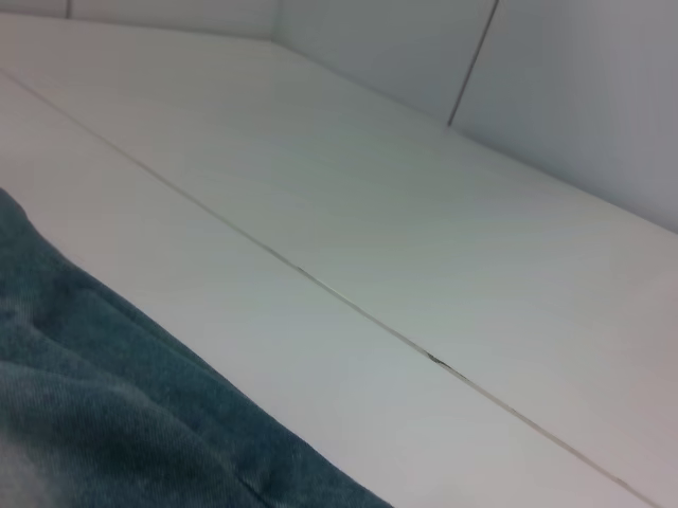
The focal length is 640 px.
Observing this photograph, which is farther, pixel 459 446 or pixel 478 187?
pixel 478 187

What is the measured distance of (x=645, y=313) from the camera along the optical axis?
562 millimetres

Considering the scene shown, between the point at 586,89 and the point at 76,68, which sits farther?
the point at 586,89

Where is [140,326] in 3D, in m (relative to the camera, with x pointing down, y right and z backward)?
(0.034, -0.098, -0.309)

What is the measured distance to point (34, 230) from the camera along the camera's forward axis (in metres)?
0.332

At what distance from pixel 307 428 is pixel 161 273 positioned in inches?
5.56

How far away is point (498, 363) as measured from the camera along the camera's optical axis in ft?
1.337

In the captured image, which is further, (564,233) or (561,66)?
(561,66)

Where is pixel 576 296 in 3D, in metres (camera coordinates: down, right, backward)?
(0.035, 0.196, -0.549)

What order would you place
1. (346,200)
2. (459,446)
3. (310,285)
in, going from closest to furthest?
1. (459,446)
2. (310,285)
3. (346,200)

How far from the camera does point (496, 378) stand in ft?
1.283

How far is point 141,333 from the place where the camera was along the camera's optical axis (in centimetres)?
30.1

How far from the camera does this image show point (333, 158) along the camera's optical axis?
69.2 centimetres

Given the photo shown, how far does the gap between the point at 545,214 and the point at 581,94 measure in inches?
9.00

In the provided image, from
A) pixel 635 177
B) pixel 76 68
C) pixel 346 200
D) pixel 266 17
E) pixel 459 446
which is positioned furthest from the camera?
pixel 266 17

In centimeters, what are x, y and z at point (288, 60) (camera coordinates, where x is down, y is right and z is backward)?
(-32.6, -9.5, -107.5)

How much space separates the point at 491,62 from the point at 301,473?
2.634 ft

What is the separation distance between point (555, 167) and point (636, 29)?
200 mm

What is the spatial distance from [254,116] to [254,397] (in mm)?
489

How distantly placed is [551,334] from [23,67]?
0.556 m

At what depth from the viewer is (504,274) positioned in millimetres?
545

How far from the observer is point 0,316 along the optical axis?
0.916 feet

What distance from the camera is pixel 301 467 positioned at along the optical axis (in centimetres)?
25.5
